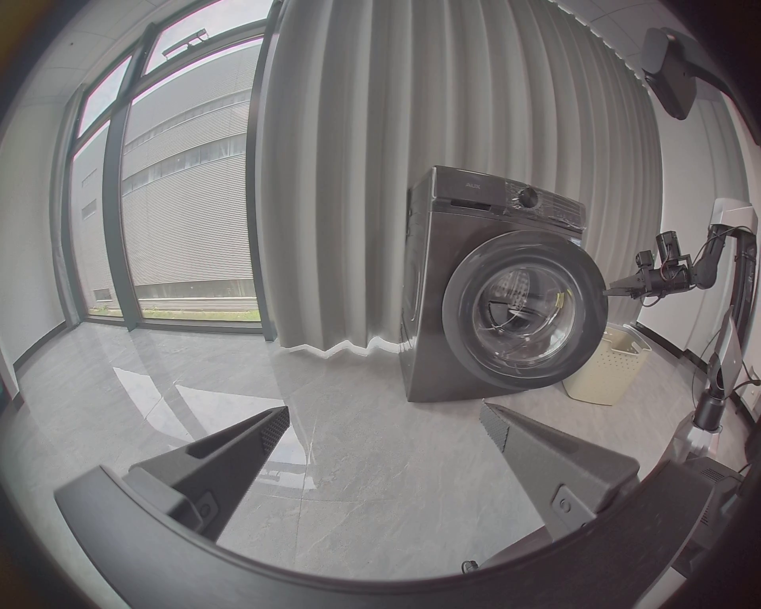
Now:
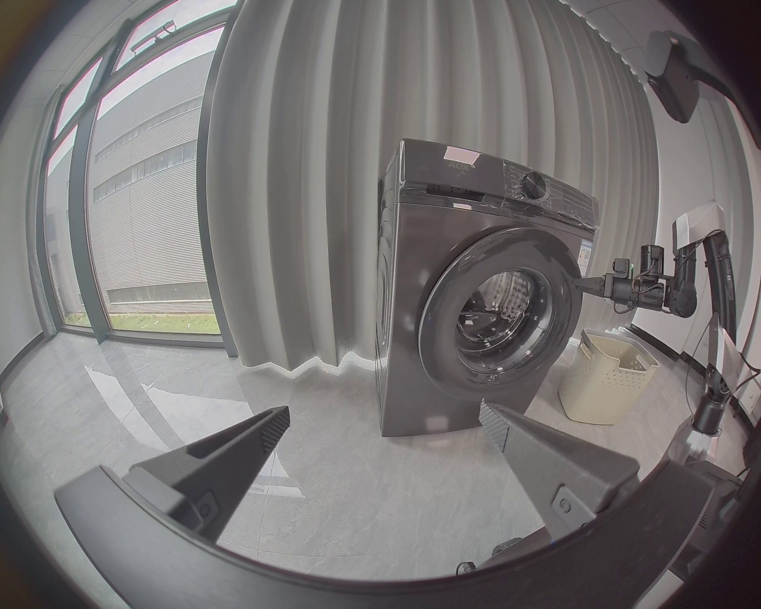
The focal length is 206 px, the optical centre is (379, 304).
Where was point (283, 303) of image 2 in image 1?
[324, 290]
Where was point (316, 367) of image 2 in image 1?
[346, 349]
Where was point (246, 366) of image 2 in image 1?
[284, 347]
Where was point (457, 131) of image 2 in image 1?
[471, 146]
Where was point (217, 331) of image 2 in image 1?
[255, 318]
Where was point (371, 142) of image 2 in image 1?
[401, 158]
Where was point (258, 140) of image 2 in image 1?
[306, 152]
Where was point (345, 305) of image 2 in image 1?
[375, 294]
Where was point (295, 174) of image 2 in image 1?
[337, 182]
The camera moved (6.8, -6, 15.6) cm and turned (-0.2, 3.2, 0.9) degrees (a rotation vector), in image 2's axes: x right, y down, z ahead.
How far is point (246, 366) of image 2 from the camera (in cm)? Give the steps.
In image 1: (284, 347)
Lens distortion: too large to triangulate
Estimated depth ≈ 88.3 cm
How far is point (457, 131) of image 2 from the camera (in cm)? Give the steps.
In image 1: (471, 146)
Lens distortion: too large to triangulate
Estimated depth ≈ 66.6 cm
